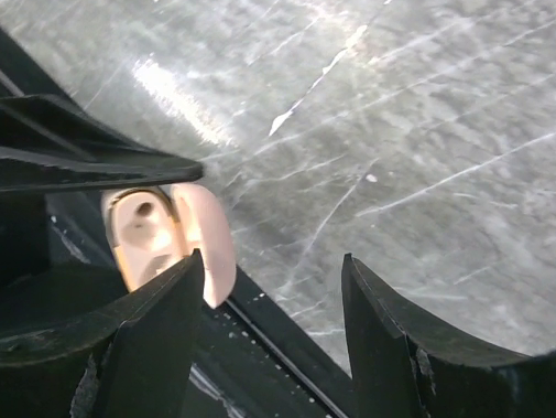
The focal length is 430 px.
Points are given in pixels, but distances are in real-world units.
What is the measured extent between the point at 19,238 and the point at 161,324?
0.13 m

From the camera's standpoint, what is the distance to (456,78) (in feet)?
1.05

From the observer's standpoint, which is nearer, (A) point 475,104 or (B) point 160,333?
(B) point 160,333

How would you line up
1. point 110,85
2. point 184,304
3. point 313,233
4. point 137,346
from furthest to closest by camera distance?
point 110,85 > point 313,233 > point 184,304 > point 137,346

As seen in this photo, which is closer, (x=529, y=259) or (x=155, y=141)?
(x=529, y=259)

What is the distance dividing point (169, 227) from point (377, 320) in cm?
9.5

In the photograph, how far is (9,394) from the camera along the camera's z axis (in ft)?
0.16

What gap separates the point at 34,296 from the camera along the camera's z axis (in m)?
0.18

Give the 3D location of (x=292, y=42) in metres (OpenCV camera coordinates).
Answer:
(0.011, -0.132, 0.344)

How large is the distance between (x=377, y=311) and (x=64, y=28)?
409 millimetres

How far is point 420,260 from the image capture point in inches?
13.49

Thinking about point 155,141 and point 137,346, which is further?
point 155,141

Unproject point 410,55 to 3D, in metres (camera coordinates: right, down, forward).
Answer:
(0.100, -0.115, 0.325)

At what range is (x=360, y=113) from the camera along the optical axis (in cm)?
33.9

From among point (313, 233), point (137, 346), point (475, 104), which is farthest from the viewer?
point (313, 233)

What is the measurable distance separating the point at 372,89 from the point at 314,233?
4.84 inches

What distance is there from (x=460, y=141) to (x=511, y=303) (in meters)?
0.13

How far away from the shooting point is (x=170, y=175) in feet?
0.52

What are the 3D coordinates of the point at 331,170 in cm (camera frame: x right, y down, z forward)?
(4.4, -3.1, 35.0)

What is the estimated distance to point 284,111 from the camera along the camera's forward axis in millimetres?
353

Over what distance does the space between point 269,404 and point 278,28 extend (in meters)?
0.32

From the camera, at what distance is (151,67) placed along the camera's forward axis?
1.231 ft

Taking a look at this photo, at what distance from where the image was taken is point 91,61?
0.39m
